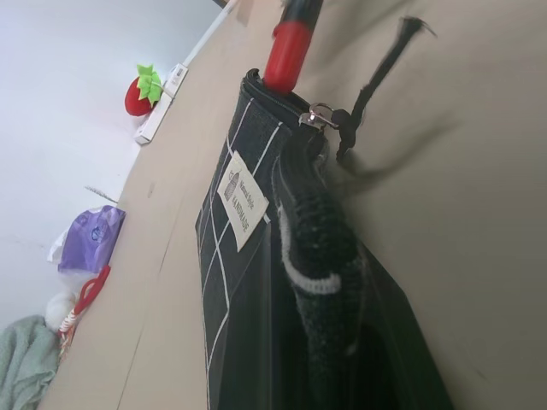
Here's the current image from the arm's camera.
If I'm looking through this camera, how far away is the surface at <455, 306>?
Roughly 9.4 centimetres.
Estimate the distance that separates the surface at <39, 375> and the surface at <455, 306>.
Straight line: 53.9 centimetres.
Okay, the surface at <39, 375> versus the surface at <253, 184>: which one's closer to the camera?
Looks like the surface at <253, 184>.
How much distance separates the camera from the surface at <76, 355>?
Depth: 40.4 centimetres.
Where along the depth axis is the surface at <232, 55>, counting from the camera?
Looks like 44.7 centimetres.
